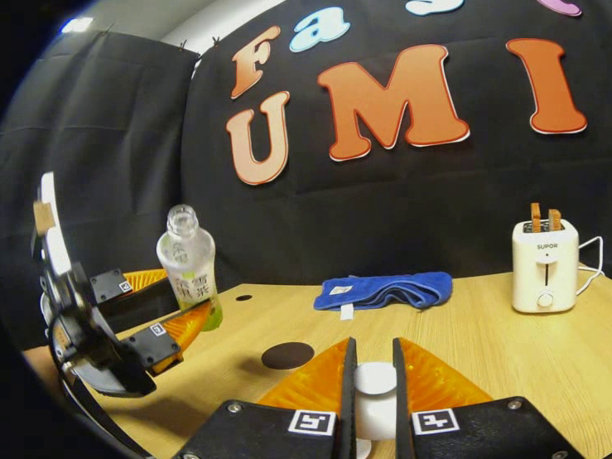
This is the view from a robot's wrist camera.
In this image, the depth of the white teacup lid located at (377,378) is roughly 0.10 metres.
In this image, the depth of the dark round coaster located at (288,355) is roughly 0.44 metres.
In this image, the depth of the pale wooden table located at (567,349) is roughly 0.19 metres.
